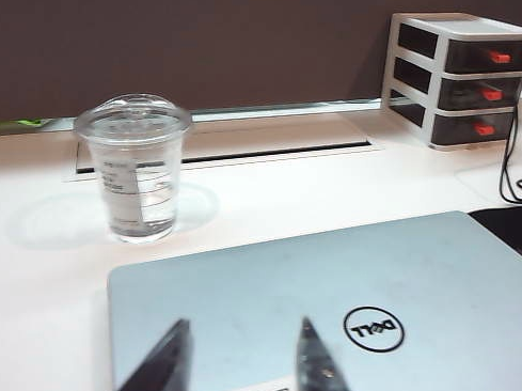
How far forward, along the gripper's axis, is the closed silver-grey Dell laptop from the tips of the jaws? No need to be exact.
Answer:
7 in
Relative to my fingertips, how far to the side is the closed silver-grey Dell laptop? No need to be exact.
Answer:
3 in right
